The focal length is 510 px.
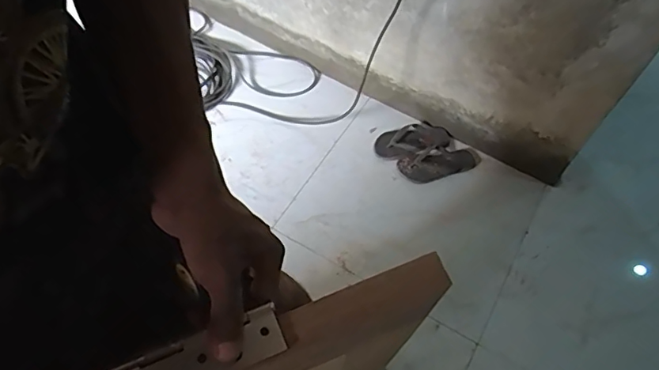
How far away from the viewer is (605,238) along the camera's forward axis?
1.346m

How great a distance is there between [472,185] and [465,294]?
0.323 m

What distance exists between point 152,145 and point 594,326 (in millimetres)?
1228

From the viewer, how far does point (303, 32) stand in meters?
1.528

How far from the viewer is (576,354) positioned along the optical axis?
121.0 centimetres

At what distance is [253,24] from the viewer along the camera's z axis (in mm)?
1598

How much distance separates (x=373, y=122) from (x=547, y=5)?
1.978 ft

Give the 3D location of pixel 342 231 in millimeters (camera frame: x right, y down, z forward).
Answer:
(34, 122, 1342)

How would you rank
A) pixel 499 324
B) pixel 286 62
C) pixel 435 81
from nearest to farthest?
1. pixel 499 324
2. pixel 435 81
3. pixel 286 62

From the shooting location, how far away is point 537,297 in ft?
4.173

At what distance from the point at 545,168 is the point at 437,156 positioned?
0.964ft

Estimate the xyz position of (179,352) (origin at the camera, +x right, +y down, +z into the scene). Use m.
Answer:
(-0.113, 0.127, 0.393)

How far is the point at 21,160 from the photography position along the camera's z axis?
290 mm

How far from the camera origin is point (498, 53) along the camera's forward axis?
1.176 meters

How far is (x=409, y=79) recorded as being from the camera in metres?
1.429

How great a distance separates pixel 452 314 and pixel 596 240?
47.1 centimetres

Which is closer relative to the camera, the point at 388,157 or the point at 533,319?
the point at 533,319

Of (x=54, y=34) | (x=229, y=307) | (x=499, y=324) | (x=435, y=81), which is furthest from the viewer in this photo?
(x=435, y=81)

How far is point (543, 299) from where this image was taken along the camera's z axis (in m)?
1.273

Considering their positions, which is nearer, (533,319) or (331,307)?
(331,307)

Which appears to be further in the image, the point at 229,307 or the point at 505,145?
the point at 505,145

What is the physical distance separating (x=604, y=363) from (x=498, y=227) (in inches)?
16.29

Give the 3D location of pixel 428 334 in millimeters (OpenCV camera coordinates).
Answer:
(238, 359, 1211)
